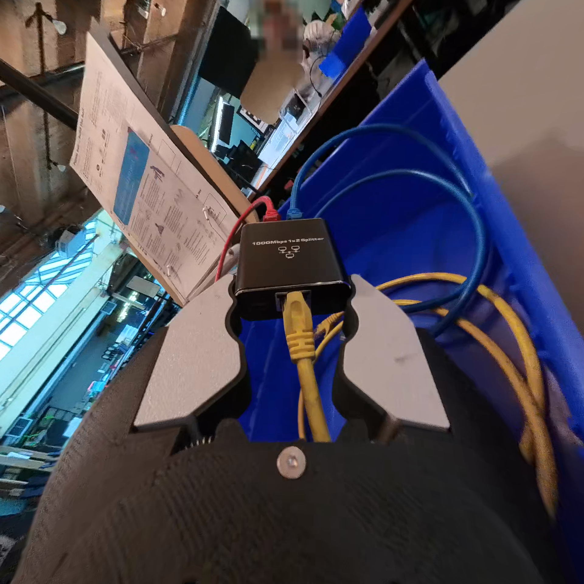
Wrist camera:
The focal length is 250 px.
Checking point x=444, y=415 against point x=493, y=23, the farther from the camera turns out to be point x=493, y=23.
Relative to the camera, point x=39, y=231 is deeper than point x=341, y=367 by 461.1 centimetres.
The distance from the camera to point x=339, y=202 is 27.0 centimetres.
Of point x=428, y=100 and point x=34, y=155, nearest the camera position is point x=428, y=100.
